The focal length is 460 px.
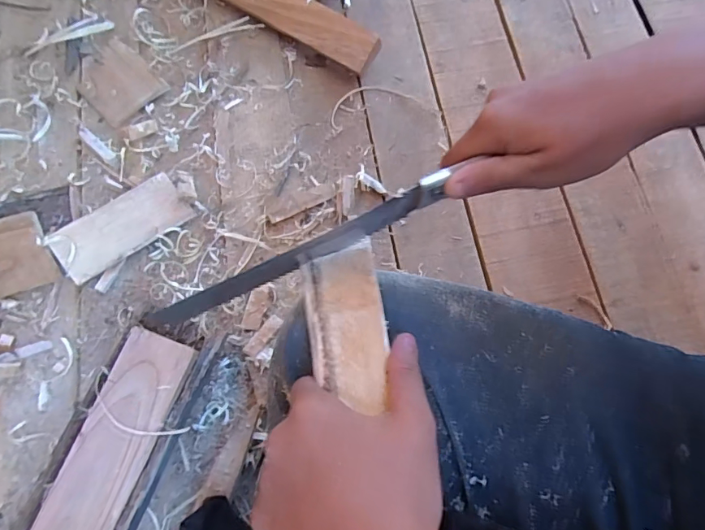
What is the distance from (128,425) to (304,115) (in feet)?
1.256

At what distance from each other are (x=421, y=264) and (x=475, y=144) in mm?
241

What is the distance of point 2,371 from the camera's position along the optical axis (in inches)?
17.80

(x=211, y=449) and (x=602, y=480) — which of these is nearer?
(x=602, y=480)

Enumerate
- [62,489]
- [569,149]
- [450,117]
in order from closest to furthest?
[569,149], [62,489], [450,117]

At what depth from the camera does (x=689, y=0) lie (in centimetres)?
60.8

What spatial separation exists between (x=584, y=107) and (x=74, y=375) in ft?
1.623

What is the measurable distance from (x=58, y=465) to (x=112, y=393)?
0.073m

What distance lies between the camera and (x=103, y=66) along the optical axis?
0.576 meters

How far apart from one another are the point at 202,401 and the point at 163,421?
5.9 cm

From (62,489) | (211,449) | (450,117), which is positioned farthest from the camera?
(450,117)

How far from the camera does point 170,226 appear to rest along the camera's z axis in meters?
0.503

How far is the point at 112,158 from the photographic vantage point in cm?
53.3

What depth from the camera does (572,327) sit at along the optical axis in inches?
13.20

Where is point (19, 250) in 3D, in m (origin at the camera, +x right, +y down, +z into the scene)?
(-0.340, -0.015, 0.469)

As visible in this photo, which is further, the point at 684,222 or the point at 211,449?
the point at 684,222

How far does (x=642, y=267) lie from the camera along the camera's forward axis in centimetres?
49.9

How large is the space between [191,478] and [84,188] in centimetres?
34.0

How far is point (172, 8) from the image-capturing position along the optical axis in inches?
23.99

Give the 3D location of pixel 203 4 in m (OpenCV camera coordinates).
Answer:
(-0.199, -0.347, 0.612)

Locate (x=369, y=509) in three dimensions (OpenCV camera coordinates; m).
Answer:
(0.007, 0.104, 0.195)

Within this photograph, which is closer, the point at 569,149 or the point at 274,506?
the point at 274,506

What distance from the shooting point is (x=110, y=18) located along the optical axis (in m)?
0.611
